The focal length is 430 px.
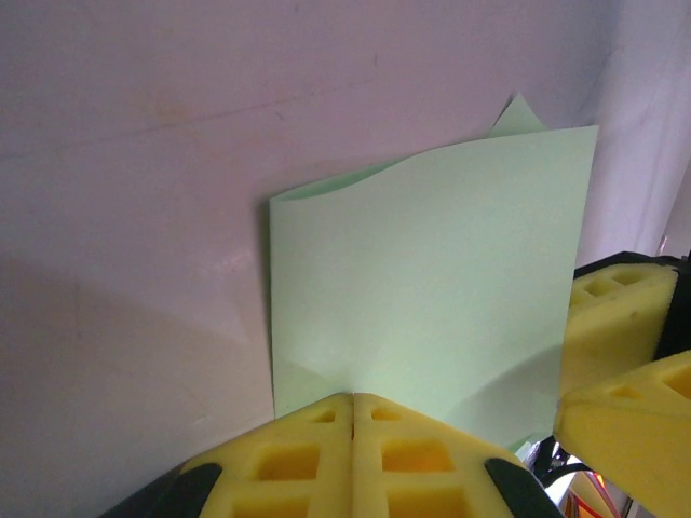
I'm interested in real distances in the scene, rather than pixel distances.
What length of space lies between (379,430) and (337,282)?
0.027 meters

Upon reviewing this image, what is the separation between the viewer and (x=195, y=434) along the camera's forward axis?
65 millimetres

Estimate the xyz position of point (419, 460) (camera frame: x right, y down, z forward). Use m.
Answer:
(0.013, 0.035, 0.073)

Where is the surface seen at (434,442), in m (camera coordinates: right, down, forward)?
(0.015, 0.031, 0.071)

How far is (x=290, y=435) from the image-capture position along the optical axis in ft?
0.239

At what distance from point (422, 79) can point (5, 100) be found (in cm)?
6.3

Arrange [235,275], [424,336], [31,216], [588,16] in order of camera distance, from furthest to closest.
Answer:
[588,16], [424,336], [235,275], [31,216]

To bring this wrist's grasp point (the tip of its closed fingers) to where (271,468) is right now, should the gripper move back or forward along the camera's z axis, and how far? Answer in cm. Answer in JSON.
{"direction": "back", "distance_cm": 2.2}

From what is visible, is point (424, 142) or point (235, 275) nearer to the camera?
point (235, 275)

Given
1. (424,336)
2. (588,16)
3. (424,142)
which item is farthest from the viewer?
(588,16)

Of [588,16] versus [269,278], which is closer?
[269,278]

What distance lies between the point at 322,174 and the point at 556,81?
0.313 feet

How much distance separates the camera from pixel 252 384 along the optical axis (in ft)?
0.232

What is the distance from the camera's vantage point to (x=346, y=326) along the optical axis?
0.084 m

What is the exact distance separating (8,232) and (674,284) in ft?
0.567

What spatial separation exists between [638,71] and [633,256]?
92 millimetres

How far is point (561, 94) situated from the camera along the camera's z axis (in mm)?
130

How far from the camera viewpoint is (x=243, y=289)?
0.063 m

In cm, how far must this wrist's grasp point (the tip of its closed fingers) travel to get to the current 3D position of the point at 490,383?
5.8

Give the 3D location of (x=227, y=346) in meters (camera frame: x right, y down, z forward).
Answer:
(-0.018, 0.013, 0.064)

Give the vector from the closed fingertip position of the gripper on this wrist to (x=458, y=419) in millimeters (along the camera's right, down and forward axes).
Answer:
(32, 14, 35)

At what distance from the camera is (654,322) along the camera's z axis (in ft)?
0.466

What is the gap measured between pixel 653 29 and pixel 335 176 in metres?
0.198

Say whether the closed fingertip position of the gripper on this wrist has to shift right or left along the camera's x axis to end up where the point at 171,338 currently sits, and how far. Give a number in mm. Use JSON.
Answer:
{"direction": "left", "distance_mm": 25}

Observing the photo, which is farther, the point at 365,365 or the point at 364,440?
the point at 365,365

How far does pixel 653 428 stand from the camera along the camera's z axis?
0.092 meters

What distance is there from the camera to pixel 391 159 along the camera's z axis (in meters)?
0.079
